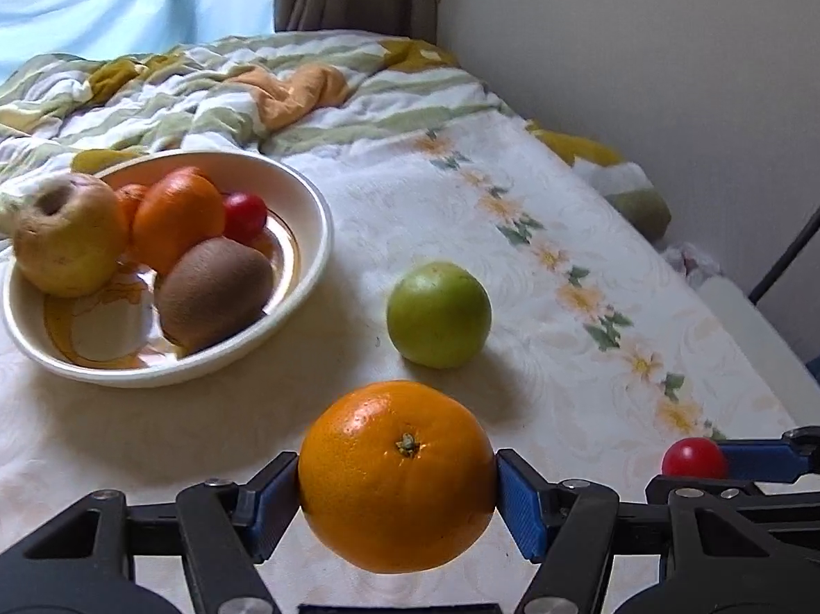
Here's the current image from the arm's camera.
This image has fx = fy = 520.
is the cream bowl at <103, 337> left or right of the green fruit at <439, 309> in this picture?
left
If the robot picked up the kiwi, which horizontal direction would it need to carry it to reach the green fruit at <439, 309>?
right
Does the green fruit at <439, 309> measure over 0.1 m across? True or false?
false
